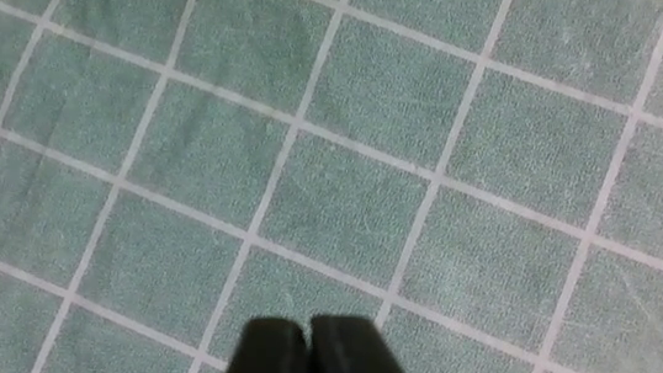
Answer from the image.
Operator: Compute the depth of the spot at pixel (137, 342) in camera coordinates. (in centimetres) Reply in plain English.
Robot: The spot at pixel (137, 342) sits 36 cm from the camera.
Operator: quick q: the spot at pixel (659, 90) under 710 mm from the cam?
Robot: yes
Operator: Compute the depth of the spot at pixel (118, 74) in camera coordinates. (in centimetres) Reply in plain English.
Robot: Along the camera's viewing axis, the spot at pixel (118, 74) is 37 cm out.
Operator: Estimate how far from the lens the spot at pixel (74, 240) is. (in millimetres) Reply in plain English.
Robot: The camera is separated from the spot at pixel (74, 240) by 363 mm.
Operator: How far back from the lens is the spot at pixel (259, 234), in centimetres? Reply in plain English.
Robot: The z-distance from the camera to the spot at pixel (259, 234) is 35 cm.
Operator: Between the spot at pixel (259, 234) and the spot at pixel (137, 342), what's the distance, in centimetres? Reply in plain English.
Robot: Going straight from the spot at pixel (259, 234) to the spot at pixel (137, 342) covers 5 cm.
